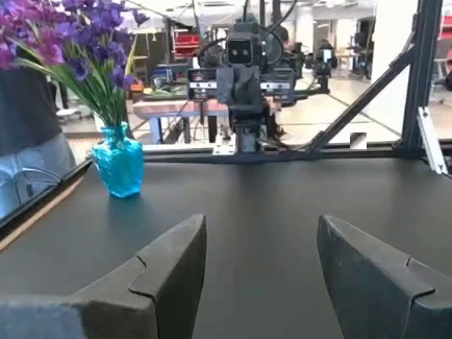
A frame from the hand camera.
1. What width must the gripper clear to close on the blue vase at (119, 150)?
Roughly 8 centimetres
